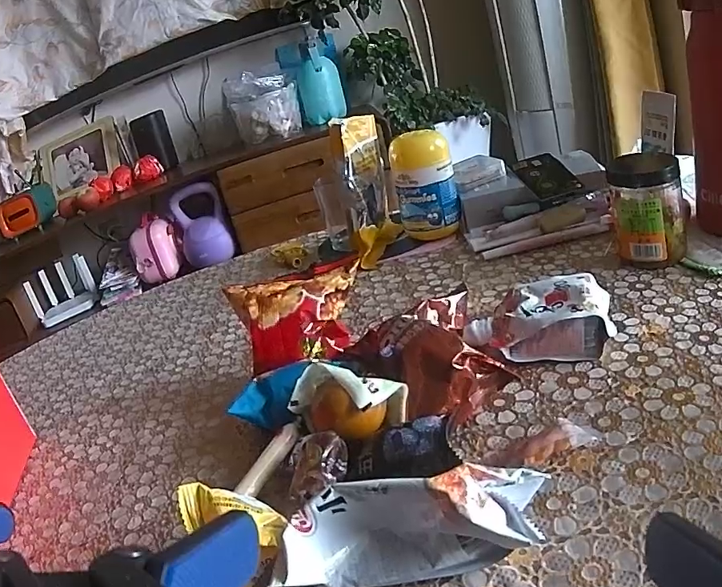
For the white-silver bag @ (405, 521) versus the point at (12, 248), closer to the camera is the white-silver bag @ (405, 521).
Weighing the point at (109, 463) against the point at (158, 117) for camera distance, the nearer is the point at (109, 463).
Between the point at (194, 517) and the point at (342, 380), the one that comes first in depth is the point at (194, 517).
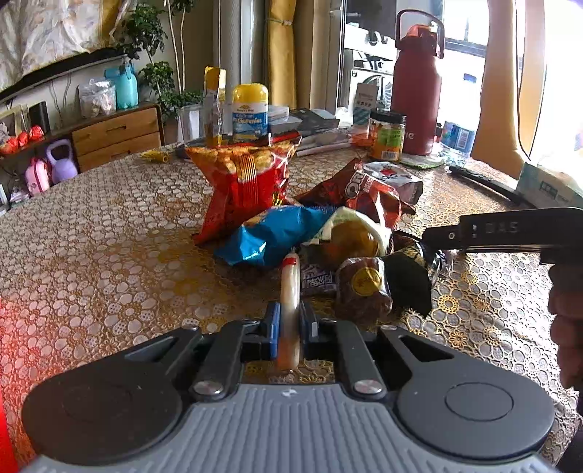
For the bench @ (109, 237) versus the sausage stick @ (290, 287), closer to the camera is the sausage stick.
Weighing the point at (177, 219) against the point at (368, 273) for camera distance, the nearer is the point at (368, 273).
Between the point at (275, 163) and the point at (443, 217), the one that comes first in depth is the point at (275, 163).
